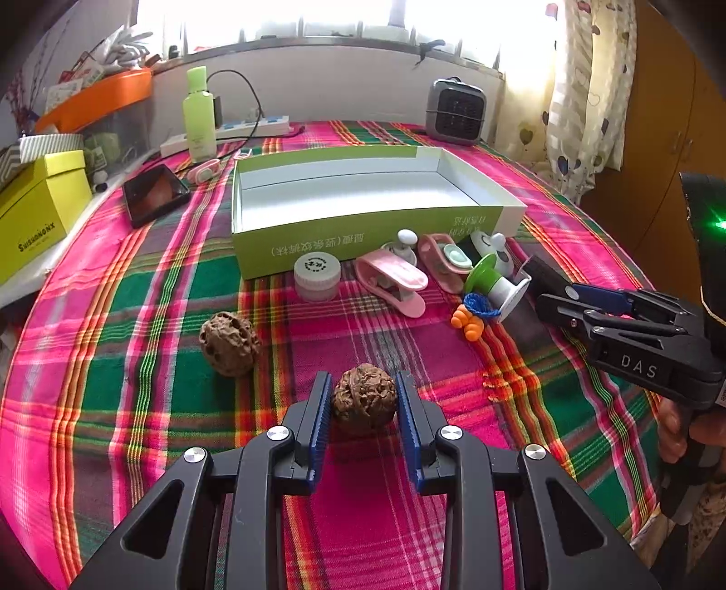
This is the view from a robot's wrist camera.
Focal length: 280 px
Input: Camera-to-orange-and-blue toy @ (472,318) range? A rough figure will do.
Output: 15 cm
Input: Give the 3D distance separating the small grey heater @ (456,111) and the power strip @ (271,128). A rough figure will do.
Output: 34 cm
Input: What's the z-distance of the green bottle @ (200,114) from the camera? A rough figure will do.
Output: 28 cm
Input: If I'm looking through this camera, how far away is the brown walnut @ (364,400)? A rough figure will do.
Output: 10 cm
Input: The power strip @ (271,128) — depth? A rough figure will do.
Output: 40 cm
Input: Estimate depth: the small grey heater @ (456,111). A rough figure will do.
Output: 41 cm
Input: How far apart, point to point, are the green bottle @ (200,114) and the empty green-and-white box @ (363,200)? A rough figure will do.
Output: 30 cm
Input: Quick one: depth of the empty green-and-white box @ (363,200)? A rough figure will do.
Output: 24 cm
